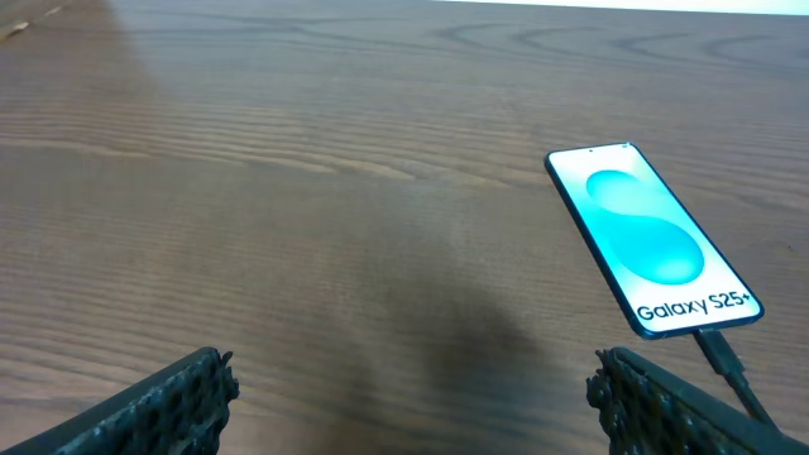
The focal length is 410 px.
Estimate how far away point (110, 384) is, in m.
0.22
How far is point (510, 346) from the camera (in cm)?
22.7
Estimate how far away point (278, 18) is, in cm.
51.3
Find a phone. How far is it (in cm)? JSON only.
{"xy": [680, 291], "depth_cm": 23.9}
